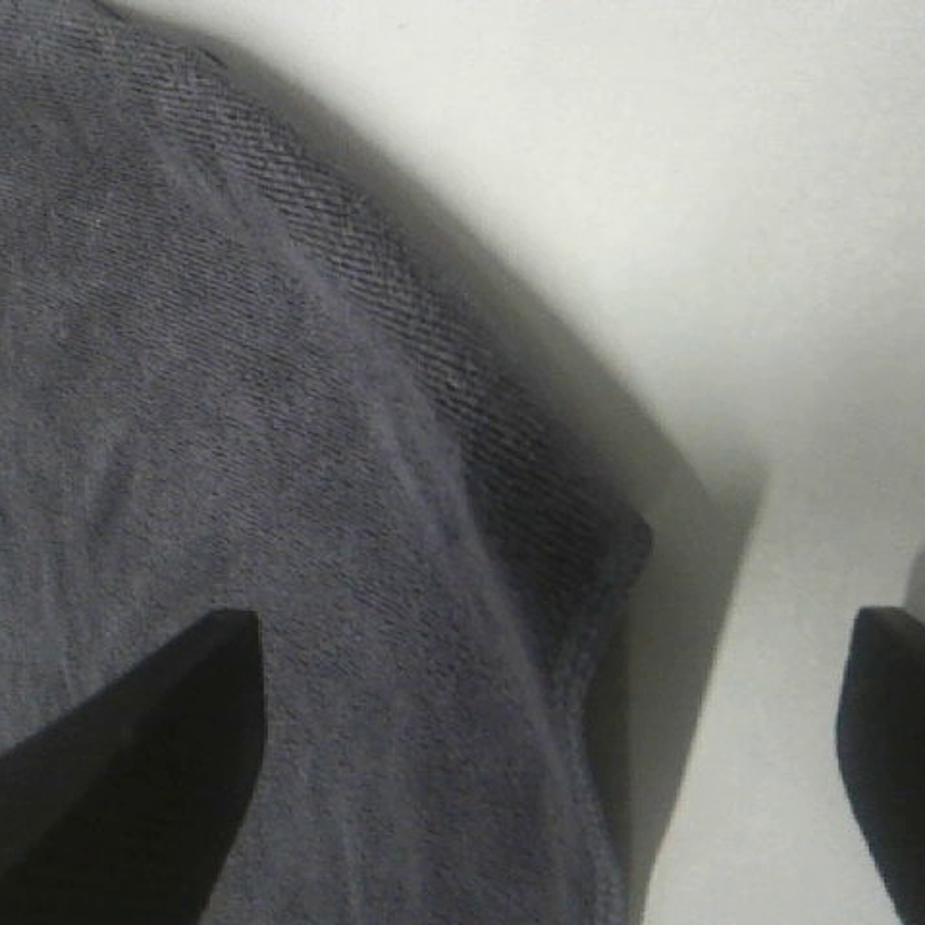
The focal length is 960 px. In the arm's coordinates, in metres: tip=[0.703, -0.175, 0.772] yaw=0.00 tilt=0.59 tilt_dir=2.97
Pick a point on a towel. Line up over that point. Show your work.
Towel: at (166, 386)
Spot straight below the gripper: (615, 629)
Error right in the image ≈ -0.126 m
Error up in the image ≈ 0.013 m
Image right, in the arm's axes = (cos(yaw), sin(yaw)) = (cos(0.00), sin(0.00)) = (1.000, 0.000)
Image up, in the arm's axes = (-sin(yaw), cos(yaw)) = (0.000, 1.000)
Move = error right × image right + error up × image up = -0.126 × (1.000, 0.000) + 0.013 × (0.000, 1.000) = (-0.126, 0.013) m
Goal = tip + move = (0.703, -0.175) + (-0.126, 0.013) = (0.577, -0.162) m
Distance to move = √((-0.126)² + 0.013²) = 0.127 m
Lined up before moving (within 0.02 m)? 0.127 ≥ 0.02, so no
